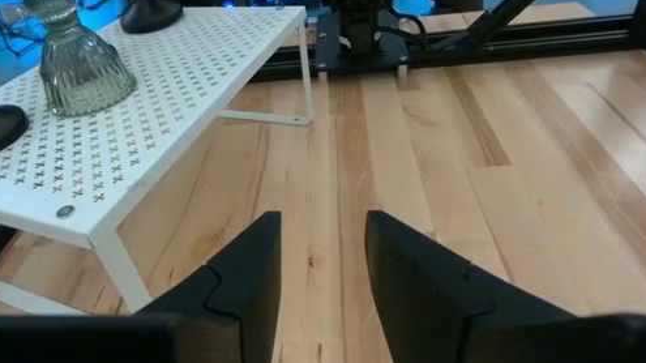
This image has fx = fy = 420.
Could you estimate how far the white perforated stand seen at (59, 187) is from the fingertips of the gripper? 19.4 cm.
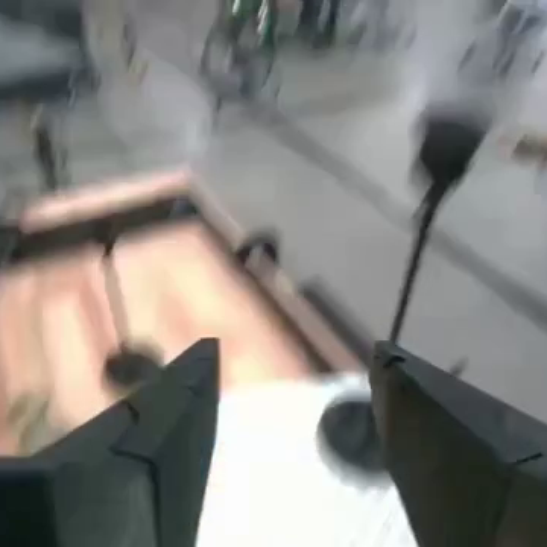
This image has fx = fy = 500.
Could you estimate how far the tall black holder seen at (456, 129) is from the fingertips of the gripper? 17.9 cm.
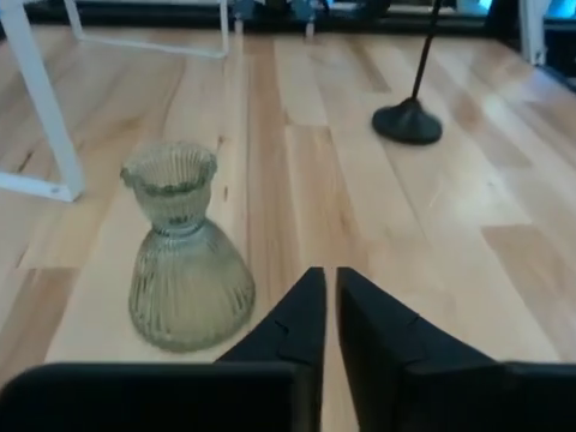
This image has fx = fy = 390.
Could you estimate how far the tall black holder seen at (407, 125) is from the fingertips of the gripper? 28.9 cm.
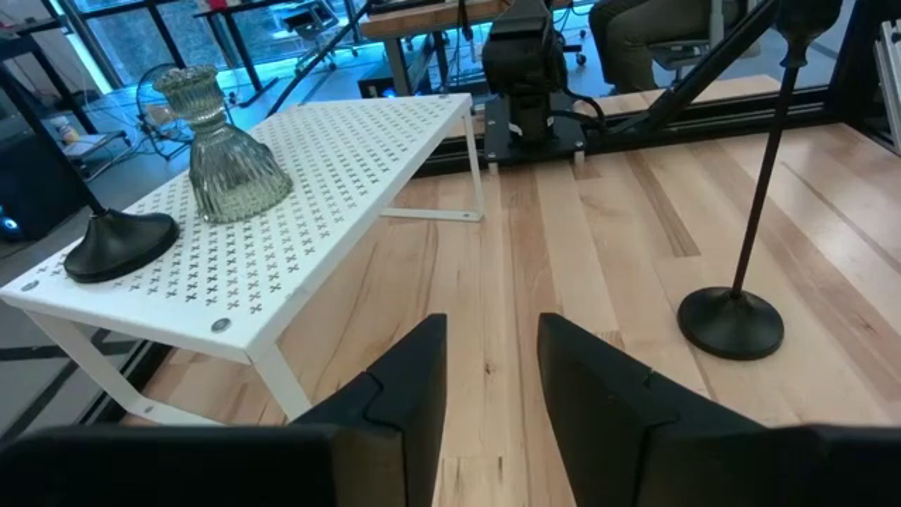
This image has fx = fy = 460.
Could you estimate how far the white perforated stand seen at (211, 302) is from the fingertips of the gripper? 19.2 cm.
